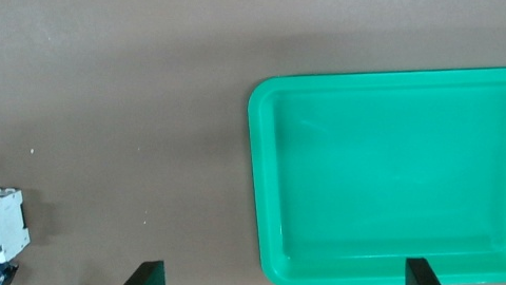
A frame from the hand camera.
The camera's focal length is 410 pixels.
Which side would I find the green tray near (386, 168) on relative to my fingers, left or right? Answer: Right
depth from camera for the green tray near (386, 168)
Roughly is fine. Answer: 488 mm
